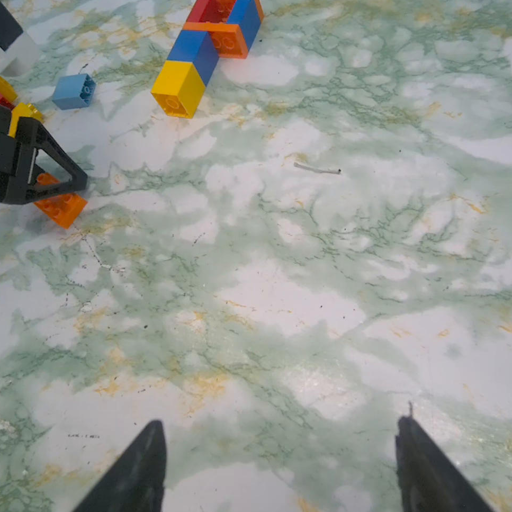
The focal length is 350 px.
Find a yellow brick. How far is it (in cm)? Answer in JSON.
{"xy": [178, 89], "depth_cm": 33.5}
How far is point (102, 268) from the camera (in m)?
0.315
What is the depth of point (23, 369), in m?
0.295
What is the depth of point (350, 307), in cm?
25.6
